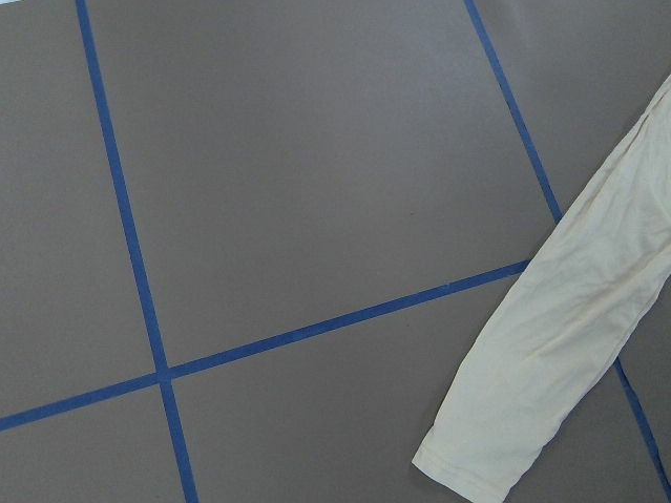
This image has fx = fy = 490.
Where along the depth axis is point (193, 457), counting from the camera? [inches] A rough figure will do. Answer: 16 in.
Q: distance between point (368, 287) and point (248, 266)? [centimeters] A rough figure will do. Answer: 11 cm.
